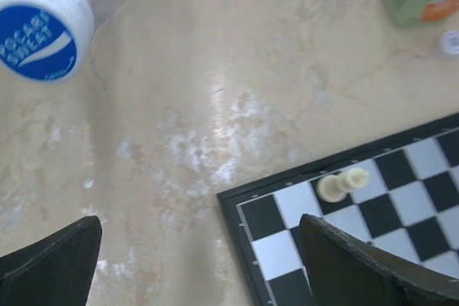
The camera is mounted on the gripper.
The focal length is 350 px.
Query: What's the lateral misalignment of the chessboard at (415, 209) relative to the jaws?
Result: Right 20.5 cm.
Query: How should I move, left or right, to get my gripper in line with the white cap at (38, 23)?
Result: Left.
Query: How far ahead, along the approach direction, is the chessboard from the gripper fingers?
Result: 10.8 cm.
Query: Tool tip moves 3.2 cm along its heading. Still short of the white cap at (38, 23) afterwards? Yes or no?
Result: No.
